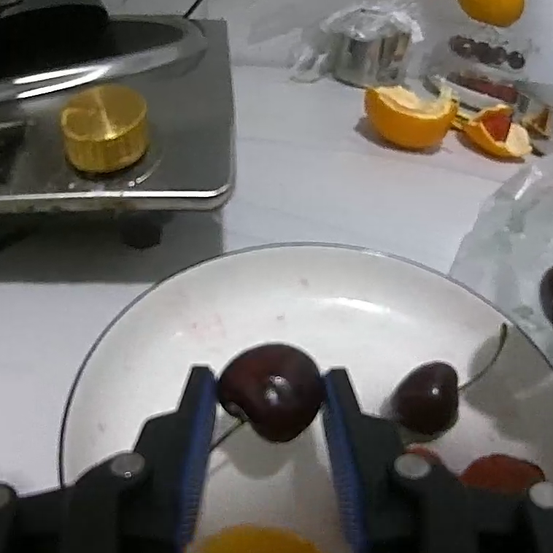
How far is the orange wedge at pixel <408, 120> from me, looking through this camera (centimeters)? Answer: 36 centimeters, roughly.
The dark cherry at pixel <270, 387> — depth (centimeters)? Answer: Depth: 11 centimeters.
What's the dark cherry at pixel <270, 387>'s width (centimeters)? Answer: Somewhere near 3 centimeters.
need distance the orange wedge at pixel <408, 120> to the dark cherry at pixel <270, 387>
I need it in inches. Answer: Roughly 13 inches in a straight line.
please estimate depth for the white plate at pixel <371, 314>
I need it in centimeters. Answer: 20 centimeters from the camera.
